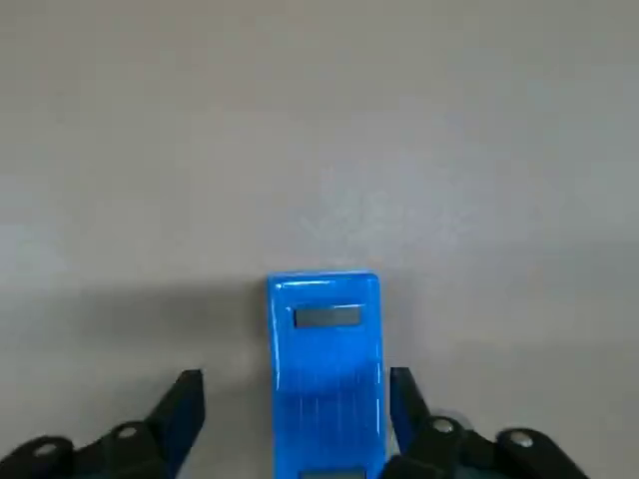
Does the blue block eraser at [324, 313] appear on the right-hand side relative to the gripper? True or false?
True.

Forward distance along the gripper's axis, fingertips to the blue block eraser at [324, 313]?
19 mm.

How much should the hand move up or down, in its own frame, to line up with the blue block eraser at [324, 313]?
20 mm up.

